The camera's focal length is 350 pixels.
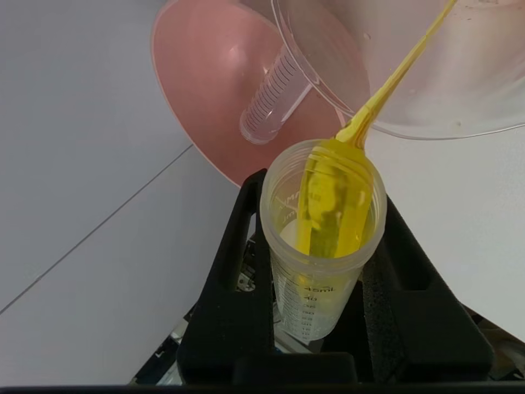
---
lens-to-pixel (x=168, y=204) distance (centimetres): 46.4
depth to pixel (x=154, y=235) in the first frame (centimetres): 47.2
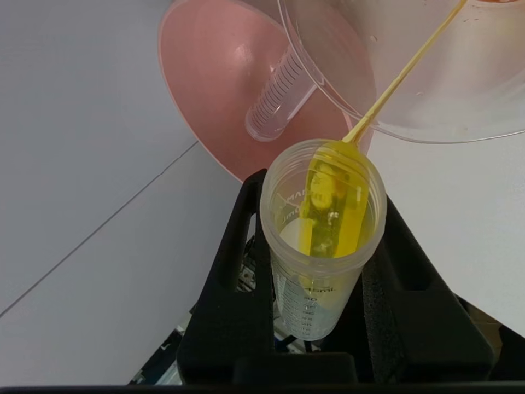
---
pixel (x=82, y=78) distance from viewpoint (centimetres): 26.9
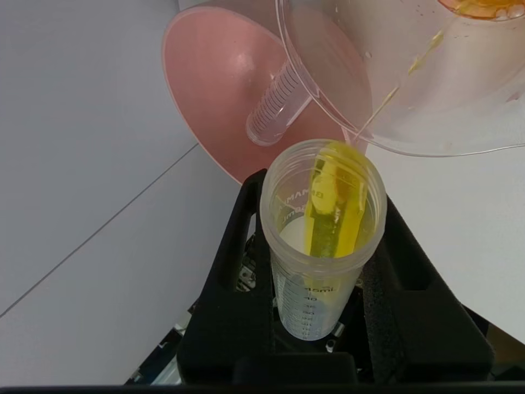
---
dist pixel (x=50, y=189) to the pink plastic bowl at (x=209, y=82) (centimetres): 16.4
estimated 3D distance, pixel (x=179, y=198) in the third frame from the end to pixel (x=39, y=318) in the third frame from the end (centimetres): 20.0
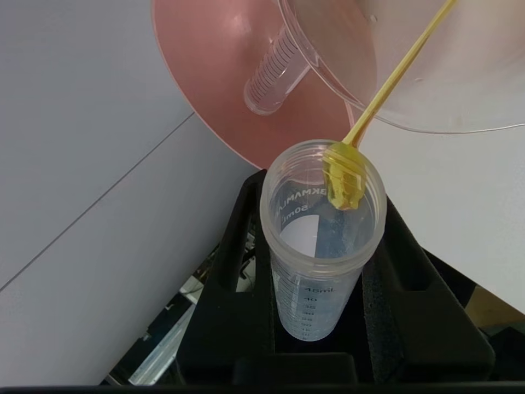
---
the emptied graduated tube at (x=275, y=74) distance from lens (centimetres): 22.6
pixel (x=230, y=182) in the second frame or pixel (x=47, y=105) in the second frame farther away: pixel (x=230, y=182) in the second frame
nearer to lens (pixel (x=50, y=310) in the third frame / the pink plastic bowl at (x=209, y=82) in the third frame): pink plastic bowl at (x=209, y=82) in the third frame
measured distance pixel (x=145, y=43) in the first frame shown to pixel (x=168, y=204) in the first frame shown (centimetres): 21.6
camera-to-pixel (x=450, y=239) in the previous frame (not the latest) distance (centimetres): 29.8
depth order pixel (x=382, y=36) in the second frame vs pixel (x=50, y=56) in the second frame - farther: pixel (x=50, y=56) in the second frame
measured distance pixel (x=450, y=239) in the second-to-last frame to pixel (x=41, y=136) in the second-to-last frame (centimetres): 34.1
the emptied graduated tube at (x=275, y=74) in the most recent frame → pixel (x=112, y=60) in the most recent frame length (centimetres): 15.2
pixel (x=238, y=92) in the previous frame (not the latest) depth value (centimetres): 28.3
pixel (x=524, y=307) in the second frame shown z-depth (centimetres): 29.6
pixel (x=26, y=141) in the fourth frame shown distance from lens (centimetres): 27.6
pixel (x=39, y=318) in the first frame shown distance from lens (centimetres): 36.8
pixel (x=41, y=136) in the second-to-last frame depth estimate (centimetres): 27.2
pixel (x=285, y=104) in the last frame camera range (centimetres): 27.6
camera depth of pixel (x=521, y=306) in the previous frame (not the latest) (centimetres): 29.8
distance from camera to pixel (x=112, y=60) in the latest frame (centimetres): 29.4
